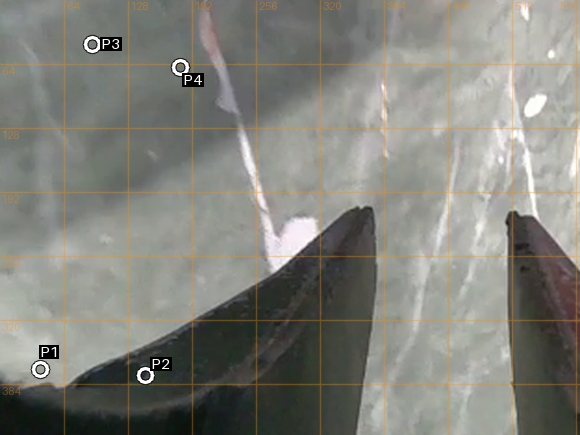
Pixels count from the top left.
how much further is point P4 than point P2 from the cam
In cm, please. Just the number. 8.8
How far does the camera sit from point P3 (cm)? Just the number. 16.0
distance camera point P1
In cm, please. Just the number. 18.4
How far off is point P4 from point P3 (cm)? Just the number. 1.8
